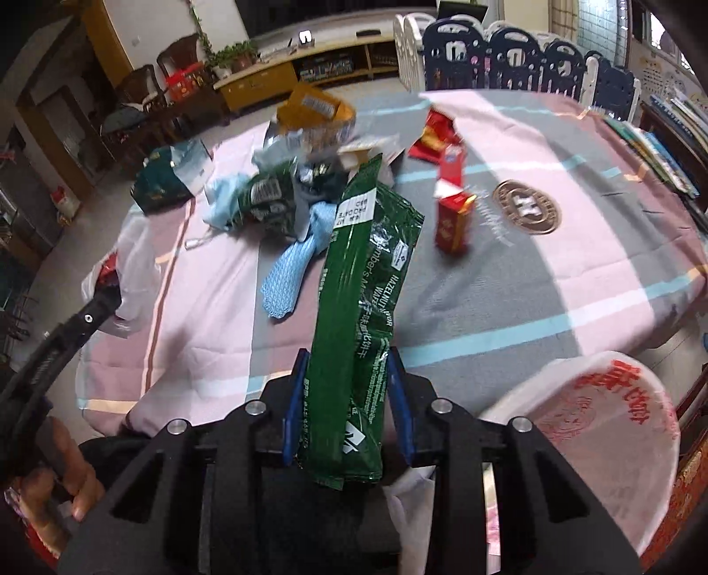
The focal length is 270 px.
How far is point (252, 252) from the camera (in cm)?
27.9
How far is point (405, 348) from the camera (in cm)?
19.6
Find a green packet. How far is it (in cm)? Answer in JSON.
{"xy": [348, 390], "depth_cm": 8.9}
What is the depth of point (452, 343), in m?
0.191
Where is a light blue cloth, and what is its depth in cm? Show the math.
Pixel: (281, 286)
Opposite edges: (268, 314), (328, 203)
Apparent size = sqrt((328 - 268)^2 + (314 - 203)^2) = 126 px
True size ≈ 11.5 cm
Depth = focal length * true size / apparent size = 270 * 11.5 / 126 = 24.6 cm
